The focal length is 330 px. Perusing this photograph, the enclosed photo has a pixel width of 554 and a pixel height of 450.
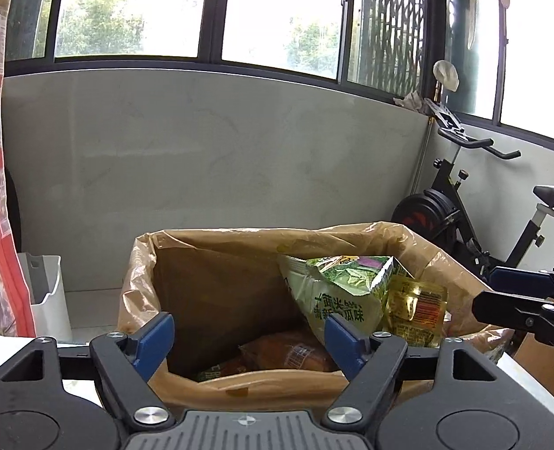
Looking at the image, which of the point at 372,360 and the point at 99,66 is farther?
the point at 99,66

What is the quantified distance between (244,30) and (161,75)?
1.662 ft

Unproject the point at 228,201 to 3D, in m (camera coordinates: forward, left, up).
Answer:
(1.494, 0.222, 0.108)

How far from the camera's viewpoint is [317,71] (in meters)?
1.619

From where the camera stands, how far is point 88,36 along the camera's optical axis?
107.4cm

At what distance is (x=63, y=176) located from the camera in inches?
44.23

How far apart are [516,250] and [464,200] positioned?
0.572 metres

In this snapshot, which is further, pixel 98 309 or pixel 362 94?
pixel 362 94

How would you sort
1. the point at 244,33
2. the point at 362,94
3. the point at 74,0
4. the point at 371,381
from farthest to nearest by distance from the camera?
1. the point at 362,94
2. the point at 244,33
3. the point at 74,0
4. the point at 371,381

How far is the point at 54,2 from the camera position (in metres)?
0.919

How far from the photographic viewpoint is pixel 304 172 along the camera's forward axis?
1620 millimetres

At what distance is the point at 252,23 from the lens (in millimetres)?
1385

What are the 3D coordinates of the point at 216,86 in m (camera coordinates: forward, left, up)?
(1.284, 0.243, 0.584)

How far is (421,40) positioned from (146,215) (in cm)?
212.8

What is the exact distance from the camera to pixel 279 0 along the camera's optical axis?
138.5 cm

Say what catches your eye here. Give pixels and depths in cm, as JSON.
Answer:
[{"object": "box", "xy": [419, 255], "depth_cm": 34.2}, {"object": "green bag", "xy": [338, 296], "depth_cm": 24.1}]

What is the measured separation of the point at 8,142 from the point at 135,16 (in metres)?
0.766

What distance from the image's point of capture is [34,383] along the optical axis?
0.055 metres
